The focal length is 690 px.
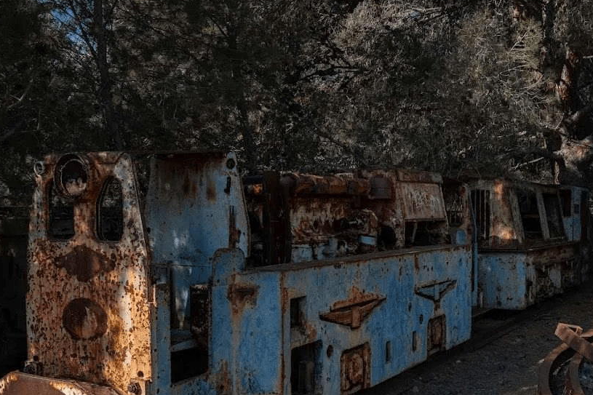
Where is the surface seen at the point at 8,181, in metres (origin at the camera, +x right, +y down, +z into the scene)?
(-3.06, -0.16, 7.59)

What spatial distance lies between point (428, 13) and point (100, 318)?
37.1 ft

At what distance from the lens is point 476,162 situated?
1268 centimetres

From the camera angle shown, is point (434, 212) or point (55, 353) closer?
point (55, 353)

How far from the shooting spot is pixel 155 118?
8.84 m

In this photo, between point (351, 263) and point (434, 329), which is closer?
point (351, 263)

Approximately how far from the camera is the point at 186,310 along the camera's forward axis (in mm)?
5031

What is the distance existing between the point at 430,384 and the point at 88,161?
414cm

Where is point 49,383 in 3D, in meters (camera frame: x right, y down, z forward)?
(-1.49, 1.13, 4.20)

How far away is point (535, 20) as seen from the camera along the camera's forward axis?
44.2ft

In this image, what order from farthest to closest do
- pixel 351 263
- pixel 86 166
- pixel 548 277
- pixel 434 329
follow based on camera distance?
pixel 548 277 > pixel 434 329 > pixel 351 263 > pixel 86 166

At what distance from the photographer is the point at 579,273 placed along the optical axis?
520 inches

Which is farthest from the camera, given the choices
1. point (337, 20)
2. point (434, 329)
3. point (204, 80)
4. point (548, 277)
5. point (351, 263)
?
point (337, 20)

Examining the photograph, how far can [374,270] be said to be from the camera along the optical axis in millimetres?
5842

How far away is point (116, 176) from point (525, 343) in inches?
249

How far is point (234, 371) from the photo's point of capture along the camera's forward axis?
4.72 m

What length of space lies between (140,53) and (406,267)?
491cm

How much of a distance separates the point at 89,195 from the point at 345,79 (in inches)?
388

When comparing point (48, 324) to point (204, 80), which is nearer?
point (48, 324)

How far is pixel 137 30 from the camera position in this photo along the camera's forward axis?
31.1 feet

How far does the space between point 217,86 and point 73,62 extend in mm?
1691

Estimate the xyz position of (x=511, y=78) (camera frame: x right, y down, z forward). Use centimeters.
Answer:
(382, -211, 1212)

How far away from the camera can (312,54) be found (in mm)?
13907
